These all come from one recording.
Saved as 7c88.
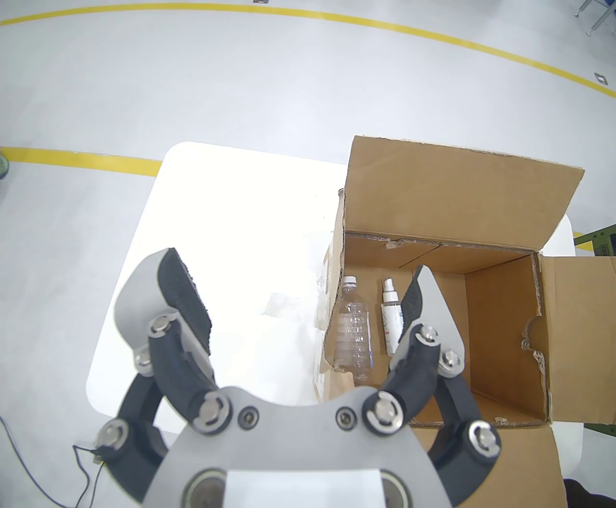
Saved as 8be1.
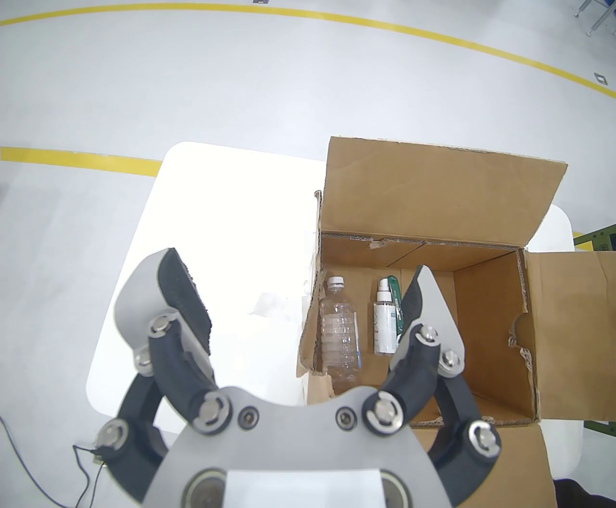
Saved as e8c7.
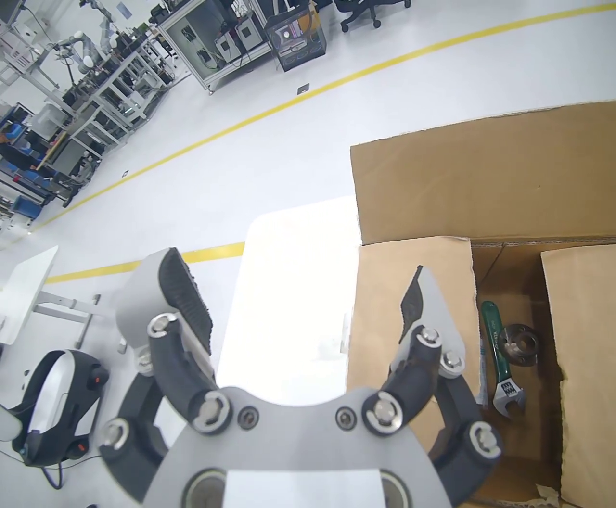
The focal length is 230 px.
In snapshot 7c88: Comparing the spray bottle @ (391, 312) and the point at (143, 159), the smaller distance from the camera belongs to the spray bottle @ (391, 312).
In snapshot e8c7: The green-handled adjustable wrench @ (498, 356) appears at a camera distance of 1.0 ft.
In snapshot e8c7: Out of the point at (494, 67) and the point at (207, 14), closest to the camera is the point at (494, 67).
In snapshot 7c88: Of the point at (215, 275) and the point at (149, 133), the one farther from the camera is the point at (149, 133).
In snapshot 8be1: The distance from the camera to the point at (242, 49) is 4.7 ft.
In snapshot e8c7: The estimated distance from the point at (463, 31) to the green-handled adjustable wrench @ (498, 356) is 7.5 ft.
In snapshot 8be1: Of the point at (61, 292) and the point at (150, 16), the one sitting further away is the point at (150, 16).
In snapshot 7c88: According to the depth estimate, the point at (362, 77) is 4.6 ft from the camera.
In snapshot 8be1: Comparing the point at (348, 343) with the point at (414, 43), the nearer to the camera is the point at (348, 343).
